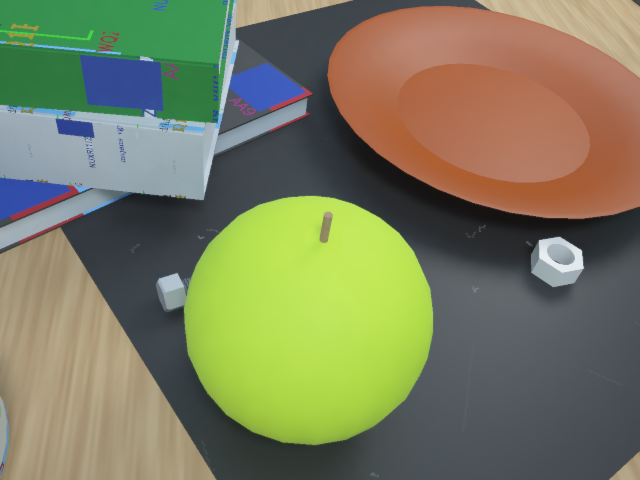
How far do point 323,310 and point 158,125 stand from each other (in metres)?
0.117

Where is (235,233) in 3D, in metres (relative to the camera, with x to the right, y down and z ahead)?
(-0.025, -0.002, 0.193)

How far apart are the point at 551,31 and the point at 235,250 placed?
31.1 centimetres

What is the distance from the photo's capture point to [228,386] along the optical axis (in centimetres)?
18.3

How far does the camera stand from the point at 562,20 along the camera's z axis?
0.467m

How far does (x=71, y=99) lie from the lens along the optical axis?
0.244m

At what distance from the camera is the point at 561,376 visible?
9.94 inches

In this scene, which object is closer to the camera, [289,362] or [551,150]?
[289,362]

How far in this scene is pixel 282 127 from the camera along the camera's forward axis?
0.338 m

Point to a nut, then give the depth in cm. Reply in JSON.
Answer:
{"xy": [561, 256], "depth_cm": 29.3}

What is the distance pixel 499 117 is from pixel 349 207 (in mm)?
195

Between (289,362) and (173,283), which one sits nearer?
(289,362)

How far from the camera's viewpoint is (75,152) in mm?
257

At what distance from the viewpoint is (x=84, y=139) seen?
0.252 metres

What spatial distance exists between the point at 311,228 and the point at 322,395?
4.7cm

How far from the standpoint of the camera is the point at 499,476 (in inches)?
8.70

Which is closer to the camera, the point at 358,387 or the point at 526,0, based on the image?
the point at 358,387

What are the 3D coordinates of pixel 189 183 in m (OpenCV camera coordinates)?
(-0.054, -0.023, 0.268)
